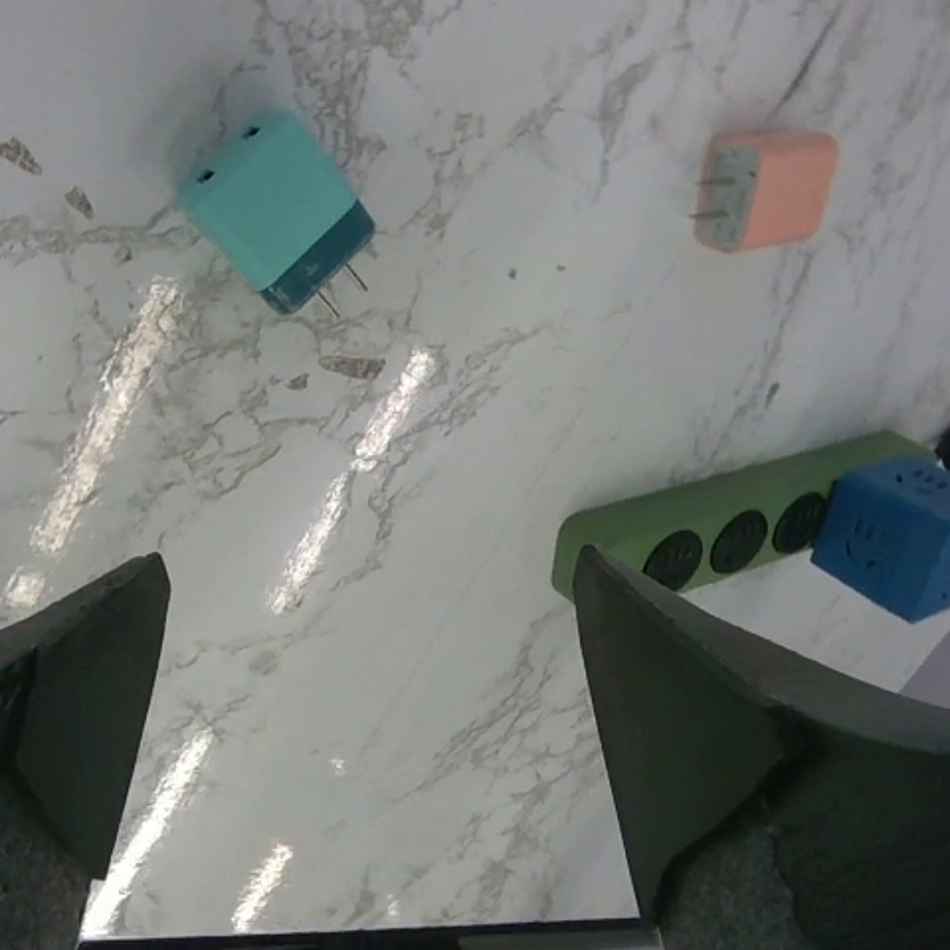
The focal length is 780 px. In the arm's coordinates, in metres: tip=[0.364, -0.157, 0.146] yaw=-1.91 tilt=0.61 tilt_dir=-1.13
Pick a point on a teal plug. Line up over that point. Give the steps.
Teal plug: pixel (274, 202)
Going straight down, the gripper lands at: (191, 369)
Offset right in the picture: about 0.022 m
Offset up in the picture: about 0.054 m
Picture right, in the arm's axes = (cos(yaw), sin(yaw)) = (cos(-1.91), sin(-1.91)) = (-0.333, -0.943)
Picture up, in the arm's axes = (-sin(yaw), cos(yaw)) = (0.943, -0.333)
Move = offset right * picture right + offset up * picture up = 0.022 * (-0.333, -0.943) + 0.054 * (0.943, -0.333) = (0.044, -0.039) m
Goal = tip + move = (0.364, -0.157) + (0.044, -0.039) = (0.408, -0.196) m
Distance to move = sqrt(0.044^2 + (-0.039)^2) = 0.059 m
Lined up before the move (within 0.02 m)? 0.059 >= 0.02, so no
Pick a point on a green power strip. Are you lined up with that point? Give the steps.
Green power strip: pixel (701, 533)
Going straight down, the gripper lands at: (191, 369)
Offset right in the picture: about 0.230 m
Offset up in the picture: about -0.112 m
Picture right, in the arm's axes = (cos(yaw), sin(yaw)) = (cos(-1.91), sin(-1.91)) = (-0.333, -0.943)
Picture up, in the arm's axes = (-sin(yaw), cos(yaw)) = (0.943, -0.333)
Move = offset right * picture right + offset up * picture up = 0.230 * (-0.333, -0.943) + (-0.112) * (0.943, -0.333) = (-0.182, -0.180) m
Goal = tip + move = (0.364, -0.157) + (-0.182, -0.180) = (0.182, -0.337) m
Distance to move = sqrt((-0.182)^2 + (-0.180)^2) = 0.256 m
Lined up (within 0.02 m)? 0.256 >= 0.02, so no
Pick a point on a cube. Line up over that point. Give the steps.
Cube: pixel (907, 539)
Going straight down, the gripper lands at: (191, 369)
Offset right in the picture: about 0.319 m
Offset up in the picture: about -0.114 m
Picture right, in the arm's axes = (cos(yaw), sin(yaw)) = (cos(-1.91), sin(-1.91)) = (-0.333, -0.943)
Picture up, in the arm's axes = (-sin(yaw), cos(yaw)) = (0.943, -0.333)
Move = offset right * picture right + offset up * picture up = 0.319 * (-0.333, -0.943) + (-0.114) * (0.943, -0.333) = (-0.214, -0.263) m
Goal = tip + move = (0.364, -0.157) + (-0.214, -0.263) = (0.150, -0.420) m
Distance to move = sqrt((-0.214)^2 + (-0.263)^2) = 0.339 m
Lined up before the move (within 0.02 m)? 0.339 >= 0.02, so no
